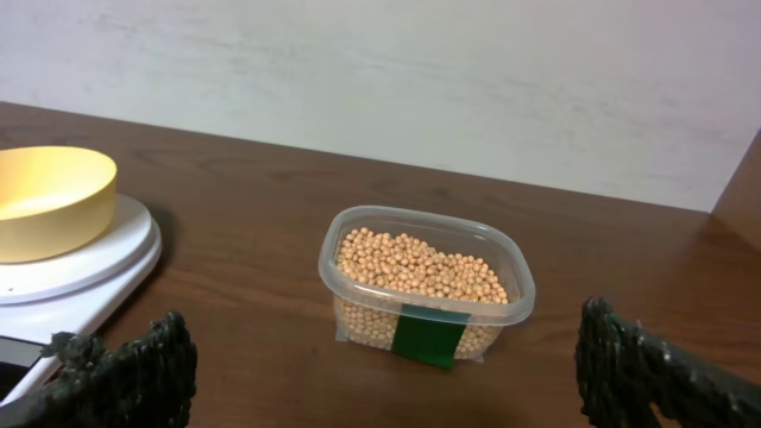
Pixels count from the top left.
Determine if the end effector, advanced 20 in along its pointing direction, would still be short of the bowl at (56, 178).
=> No
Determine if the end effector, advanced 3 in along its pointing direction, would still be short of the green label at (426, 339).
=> Yes
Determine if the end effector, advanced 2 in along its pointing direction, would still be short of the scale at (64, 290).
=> Yes
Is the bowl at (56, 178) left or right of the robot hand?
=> Left
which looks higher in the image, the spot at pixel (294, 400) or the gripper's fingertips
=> The gripper's fingertips
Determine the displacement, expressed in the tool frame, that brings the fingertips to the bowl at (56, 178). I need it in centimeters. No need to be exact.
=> Left by 28 cm / down by 4 cm / forward by 24 cm
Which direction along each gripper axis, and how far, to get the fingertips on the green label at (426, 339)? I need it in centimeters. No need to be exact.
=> Right by 3 cm / down by 13 cm / forward by 14 cm
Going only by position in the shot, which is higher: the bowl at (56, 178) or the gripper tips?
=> The bowl at (56, 178)
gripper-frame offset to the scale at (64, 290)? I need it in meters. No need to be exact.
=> Left by 0.22 m / down by 0.09 m / forward by 0.15 m
